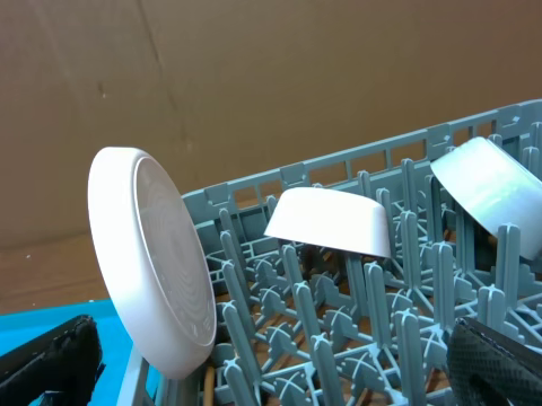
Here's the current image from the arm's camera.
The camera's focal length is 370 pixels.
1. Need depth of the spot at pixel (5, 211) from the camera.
65.0 cm
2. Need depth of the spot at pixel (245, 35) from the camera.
52.6 cm
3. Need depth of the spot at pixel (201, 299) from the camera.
30.2 cm
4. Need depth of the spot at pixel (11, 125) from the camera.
58.4 cm
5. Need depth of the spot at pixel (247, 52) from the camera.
53.6 cm
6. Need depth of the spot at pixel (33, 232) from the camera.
66.9 cm
